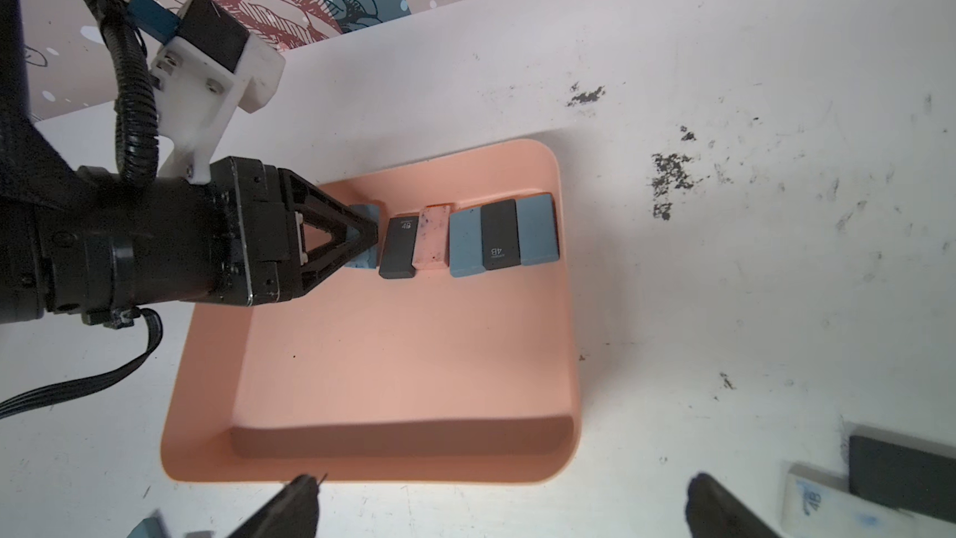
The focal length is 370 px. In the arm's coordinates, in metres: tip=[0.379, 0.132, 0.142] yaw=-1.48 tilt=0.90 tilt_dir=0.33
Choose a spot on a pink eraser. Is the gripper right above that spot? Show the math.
Pink eraser: pixel (434, 226)
Going straight down, the gripper lands at: (561, 475)
Gap right in the picture ≈ -0.088 m
Gap up in the picture ≈ 0.151 m
Picture right, in the arm's axes = (cos(yaw), sin(yaw)) = (cos(-1.48), sin(-1.48)) = (0.091, -0.996)
Picture up, in the arm's axes = (-sin(yaw), cos(yaw)) = (0.996, 0.091)
Move = gap right · picture right + gap up · picture up = -0.088 · (0.091, -0.996) + 0.151 · (0.996, 0.091) = (0.142, 0.101) m
Target = tip + move = (0.379, 0.132) + (0.142, 0.101) = (0.521, 0.233) m
Length of the move = √(0.142² + 0.101²) = 0.174 m
Lined up (within 0.02 m)? 0.174 ≥ 0.02, so no
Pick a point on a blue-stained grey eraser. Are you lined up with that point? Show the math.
Blue-stained grey eraser: pixel (536, 224)
Going straight down, the gripper lands at: (561, 475)
Gap right in the picture ≈ -0.012 m
Gap up in the picture ≈ 0.141 m
Picture right, in the arm's axes = (cos(yaw), sin(yaw)) = (cos(-1.48), sin(-1.48)) = (0.091, -0.996)
Picture up, in the arm's axes = (-sin(yaw), cos(yaw)) = (0.996, 0.091)
Move = gap right · picture right + gap up · picture up = -0.012 · (0.091, -0.996) + 0.141 · (0.996, 0.091) = (0.139, 0.025) m
Target = tip + move = (0.379, 0.132) + (0.139, 0.025) = (0.518, 0.157) m
Length of the move = √(0.139² + 0.025²) = 0.141 m
Lined up (within 0.02 m)? 0.141 ≥ 0.02, so no
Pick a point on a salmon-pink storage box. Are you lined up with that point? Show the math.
Salmon-pink storage box: pixel (415, 378)
Going straight down, the gripper lands at: (561, 475)
Gap right in the picture ≈ -0.100 m
Gap up in the picture ≈ 0.051 m
Picture right, in the arm's axes = (cos(yaw), sin(yaw)) = (cos(-1.48), sin(-1.48)) = (0.091, -0.996)
Picture up, in the arm's axes = (-sin(yaw), cos(yaw)) = (0.996, 0.091)
Move = gap right · picture right + gap up · picture up = -0.100 · (0.091, -0.996) + 0.051 · (0.996, 0.091) = (0.042, 0.104) m
Target = tip + move = (0.379, 0.132) + (0.042, 0.104) = (0.421, 0.236) m
Length of the move = √(0.042² + 0.104²) = 0.112 m
Lined up (within 0.02 m)? 0.112 ≥ 0.02, so no
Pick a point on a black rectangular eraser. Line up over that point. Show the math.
Black rectangular eraser: pixel (902, 477)
Going straight down, the gripper lands at: (561, 475)
Gap right in the picture ≈ 0.146 m
Gap up in the picture ≈ 0.001 m
Picture right, in the arm's axes = (cos(yaw), sin(yaw)) = (cos(-1.48), sin(-1.48)) = (0.091, -0.996)
Picture up, in the arm's axes = (-sin(yaw), cos(yaw)) = (0.996, 0.091)
Move = gap right · picture right + gap up · picture up = 0.146 · (0.091, -0.996) + 0.001 · (0.996, 0.091) = (0.014, -0.145) m
Target = tip + move = (0.379, 0.132) + (0.014, -0.145) = (0.393, -0.013) m
Length of the move = √(0.014² + (-0.145)²) = 0.146 m
Already lined up (within 0.02 m)? 0.146 ≥ 0.02, so no
